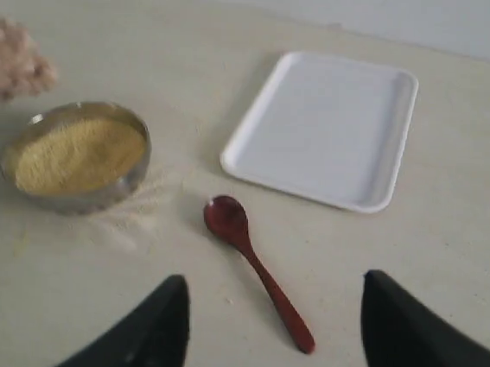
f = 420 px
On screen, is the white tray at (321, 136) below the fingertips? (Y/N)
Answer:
N
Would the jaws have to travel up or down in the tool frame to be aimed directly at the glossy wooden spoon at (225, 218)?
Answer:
down
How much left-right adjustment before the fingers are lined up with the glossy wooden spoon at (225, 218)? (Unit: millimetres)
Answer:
left 45
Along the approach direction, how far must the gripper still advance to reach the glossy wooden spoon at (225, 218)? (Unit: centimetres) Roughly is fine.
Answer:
29
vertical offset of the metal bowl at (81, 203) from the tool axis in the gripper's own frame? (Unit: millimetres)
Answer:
down 79
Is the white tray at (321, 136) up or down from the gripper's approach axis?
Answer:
down
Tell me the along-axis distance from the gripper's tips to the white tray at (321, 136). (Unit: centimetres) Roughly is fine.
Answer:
41
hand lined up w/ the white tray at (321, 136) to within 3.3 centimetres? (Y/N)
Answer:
N
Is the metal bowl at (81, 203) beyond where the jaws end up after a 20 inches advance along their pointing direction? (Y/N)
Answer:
N
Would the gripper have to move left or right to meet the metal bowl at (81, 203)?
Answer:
left
